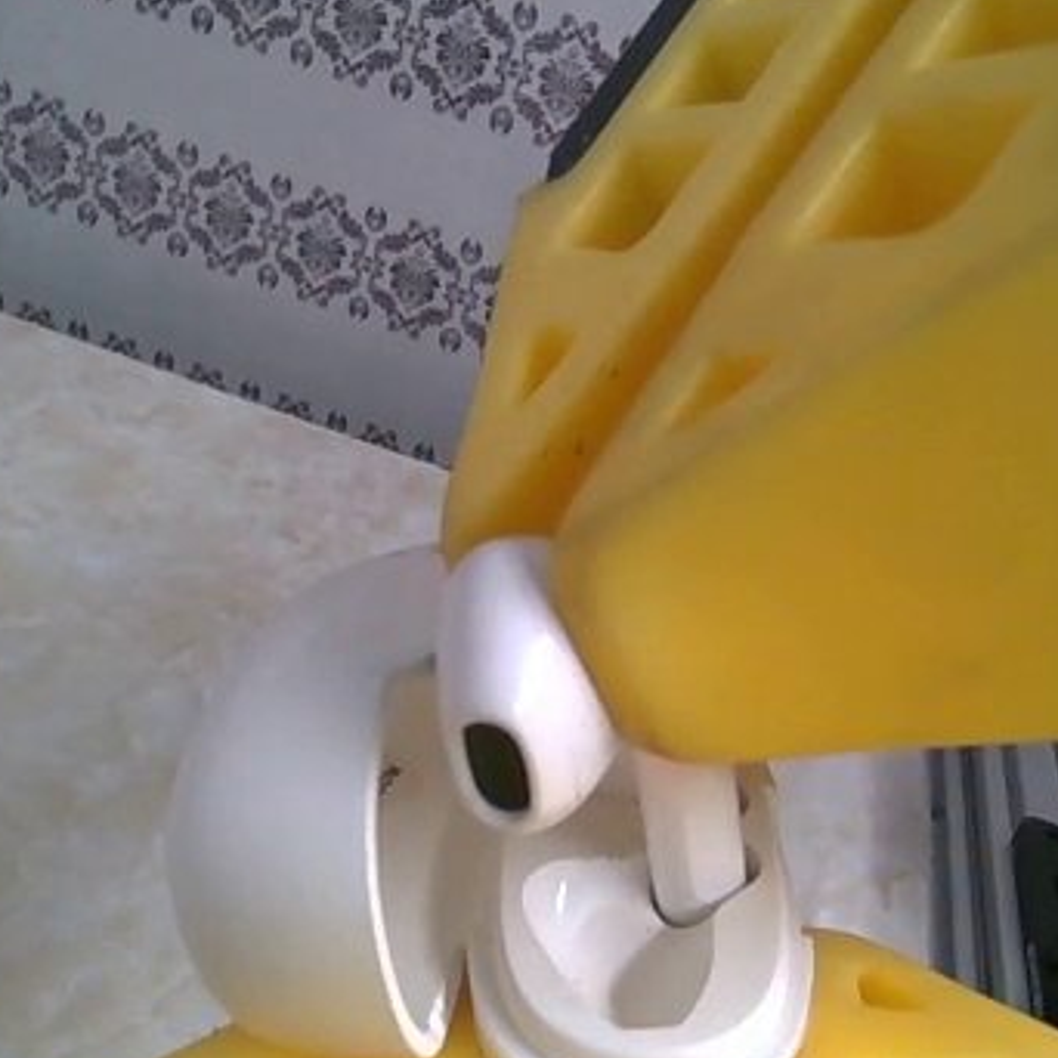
Input: If the earbud @ [527, 731] stays put and the lid @ [326, 855] is nudged so they touch, which way is the lid @ [326, 855] nudged, left or right, as the camera sees it?
Output: right
Input: Suppose the lid @ [326, 855] was accidentally set down in the earbud @ [527, 731]'s spot. To return it, should it go left or right in this view?
Output: left
